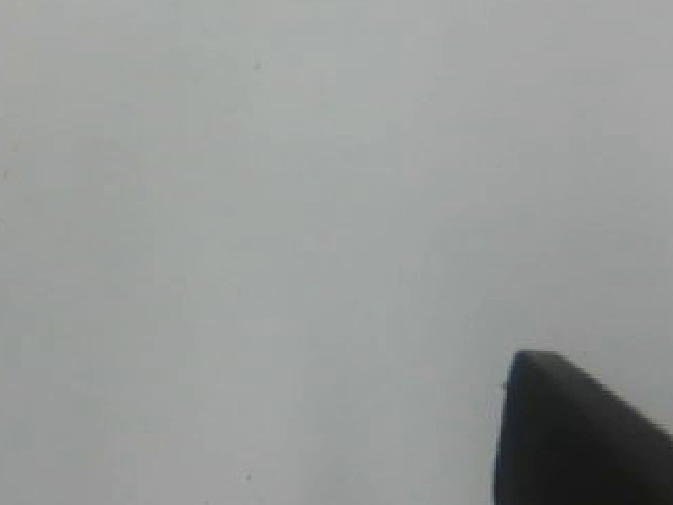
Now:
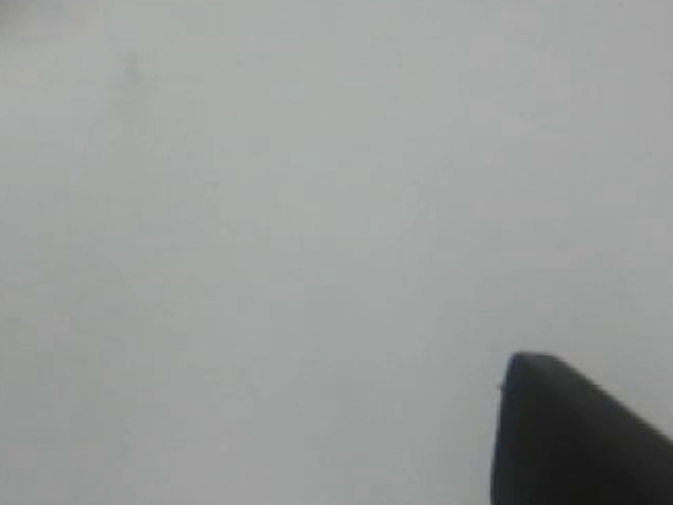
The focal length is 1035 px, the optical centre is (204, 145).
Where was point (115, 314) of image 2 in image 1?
[139, 203]
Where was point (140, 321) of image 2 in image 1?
[165, 213]
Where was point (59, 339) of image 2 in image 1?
[77, 224]
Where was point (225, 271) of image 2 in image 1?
[262, 168]
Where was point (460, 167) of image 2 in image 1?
[531, 77]
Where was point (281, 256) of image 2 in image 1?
[324, 158]
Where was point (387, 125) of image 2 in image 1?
[457, 18]
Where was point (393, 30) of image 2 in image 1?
out of view
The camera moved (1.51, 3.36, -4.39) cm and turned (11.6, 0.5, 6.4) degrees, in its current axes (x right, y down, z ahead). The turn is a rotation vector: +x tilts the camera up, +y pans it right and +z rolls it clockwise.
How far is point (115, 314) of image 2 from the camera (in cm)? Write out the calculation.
In image 1: (139, 203)
Lens distortion: small
With the camera's turn undone = (139, 203) rotated by (-11.6, -0.5, -6.4) degrees = (147, 426)
Disparity in y = 426 - 314 = 112 px
Pixels from centre = 426 - 145 = 281 px
Depth = (focal length * move down - pixels from centre * move ahead) / disparity = (1035 * 3.36 - 281 * (-4.39)) / 112 = (3477.6 - (-1233.59)) / 112 = 4711.19 / 112 = 42.1 cm
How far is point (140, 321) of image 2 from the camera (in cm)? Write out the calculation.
In image 1: (165, 213)
Lens distortion: small
With the camera's turn undone = (165, 213) rotated by (-11.6, -0.5, -6.4) degrees = (175, 434)
Disparity in y = 434 - 321 = 113 px
Pixels from centre = 434 - 145 = 289 px
Depth = (focal length * move down - pixels from centre * move ahead) / disparity = (1035 * 3.36 - 289 * (-4.39)) / 113 = (3477.6 - (-1268.71)) / 113 = 4746.31 / 113 = 42.0 cm
